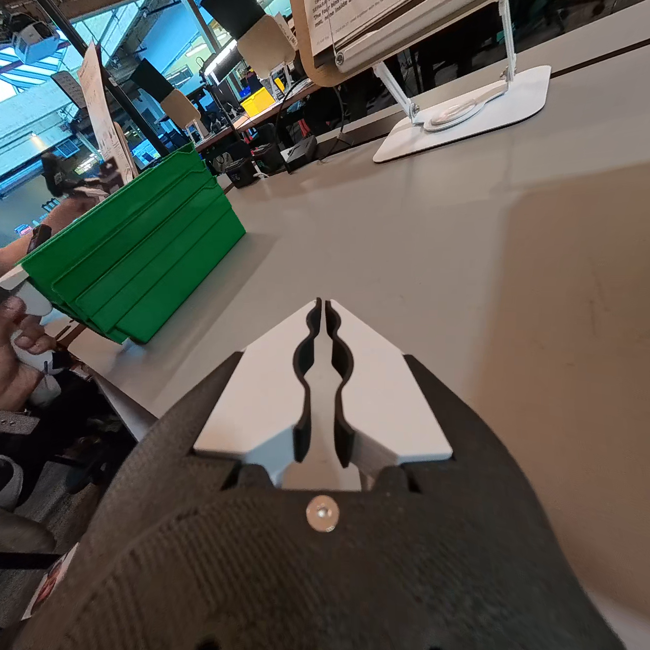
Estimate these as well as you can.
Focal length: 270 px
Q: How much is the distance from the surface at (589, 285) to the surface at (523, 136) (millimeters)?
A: Approximately 239 mm
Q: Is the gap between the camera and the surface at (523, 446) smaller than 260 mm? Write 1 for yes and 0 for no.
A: 1
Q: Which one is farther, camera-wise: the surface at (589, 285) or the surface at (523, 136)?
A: The surface at (523, 136)
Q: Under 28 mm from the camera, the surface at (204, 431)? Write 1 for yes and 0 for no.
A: 0
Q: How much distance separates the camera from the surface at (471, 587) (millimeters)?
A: Approximately 42 mm
